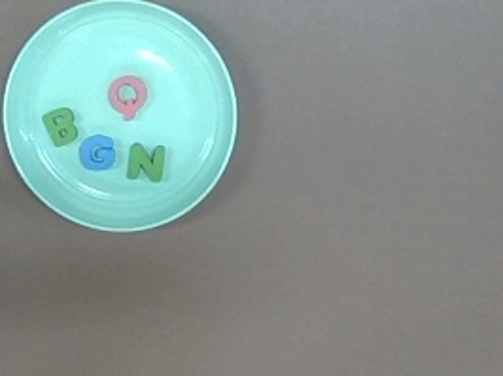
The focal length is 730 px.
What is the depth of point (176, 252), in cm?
66.4
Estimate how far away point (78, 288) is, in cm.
67.0
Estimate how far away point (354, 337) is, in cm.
67.4
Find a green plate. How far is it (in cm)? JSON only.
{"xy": [212, 76], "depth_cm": 62.3}
